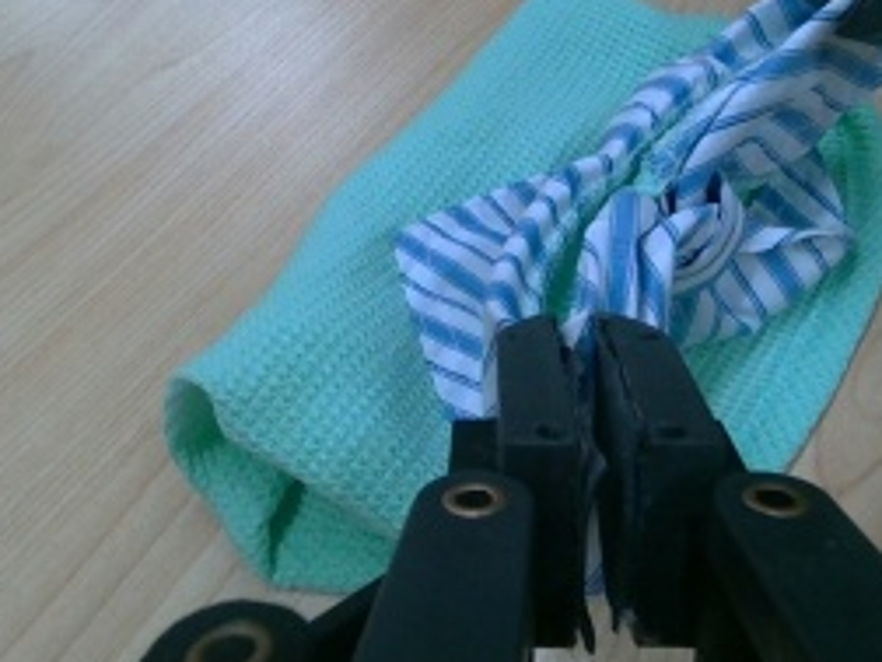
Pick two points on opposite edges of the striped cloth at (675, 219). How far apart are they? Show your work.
Actual span ≈ 5.7 cm
Opposite edges: (609, 123), (751, 331)
Span in pixels = √((751 - 609)² + (331 - 123)²) = 252 px
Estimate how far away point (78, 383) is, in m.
0.19
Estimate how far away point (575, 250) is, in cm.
17.0
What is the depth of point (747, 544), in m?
0.06
